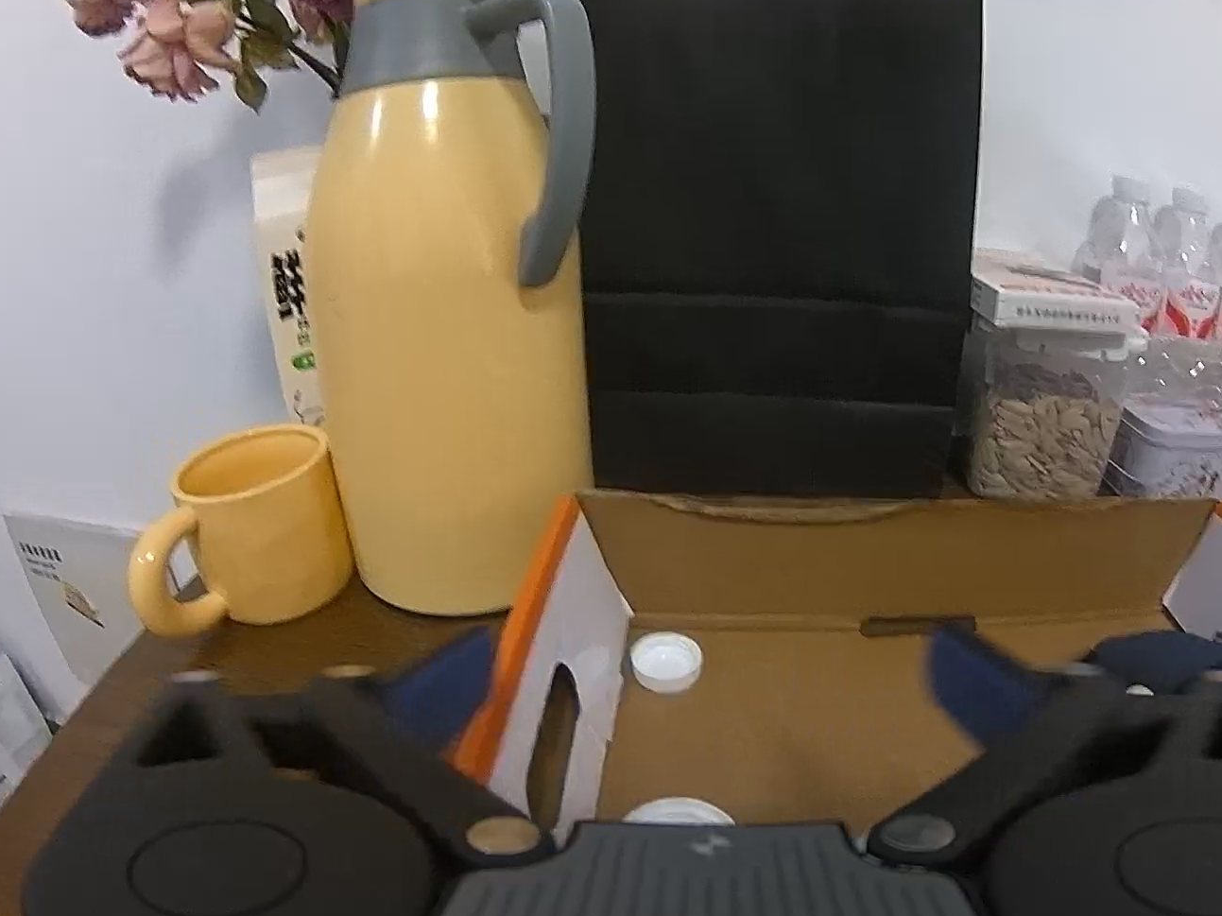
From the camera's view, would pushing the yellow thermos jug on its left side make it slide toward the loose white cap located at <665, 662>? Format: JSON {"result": "yes"}
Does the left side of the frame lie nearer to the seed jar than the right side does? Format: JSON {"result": "no"}
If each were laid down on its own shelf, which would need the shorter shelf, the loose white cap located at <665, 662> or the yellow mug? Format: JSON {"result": "the loose white cap"}
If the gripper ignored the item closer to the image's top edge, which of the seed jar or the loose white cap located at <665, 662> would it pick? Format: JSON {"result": "the loose white cap"}
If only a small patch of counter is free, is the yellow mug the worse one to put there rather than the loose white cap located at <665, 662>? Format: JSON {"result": "yes"}
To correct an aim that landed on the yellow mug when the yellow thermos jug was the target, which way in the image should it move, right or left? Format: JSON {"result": "right"}
